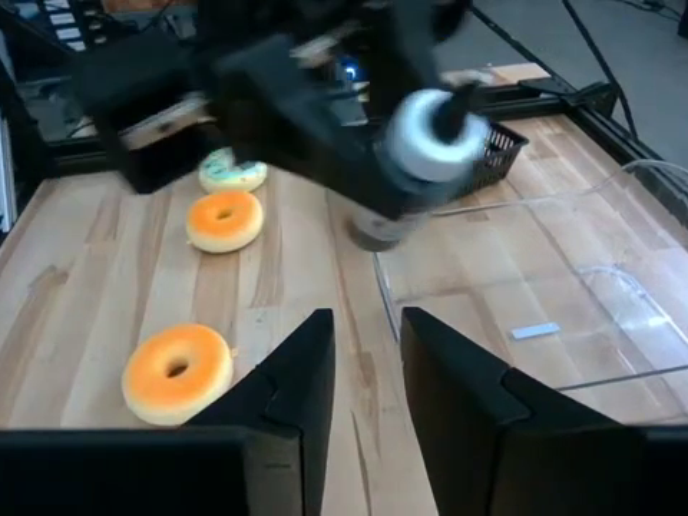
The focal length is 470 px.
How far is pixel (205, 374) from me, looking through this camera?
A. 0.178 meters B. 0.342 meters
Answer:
B. 0.342 meters
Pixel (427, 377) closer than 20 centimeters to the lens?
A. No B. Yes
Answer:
B. Yes
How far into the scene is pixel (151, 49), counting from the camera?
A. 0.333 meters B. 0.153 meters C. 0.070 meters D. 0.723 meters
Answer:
B. 0.153 meters
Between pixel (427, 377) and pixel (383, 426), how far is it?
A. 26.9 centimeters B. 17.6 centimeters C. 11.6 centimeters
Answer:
A. 26.9 centimeters
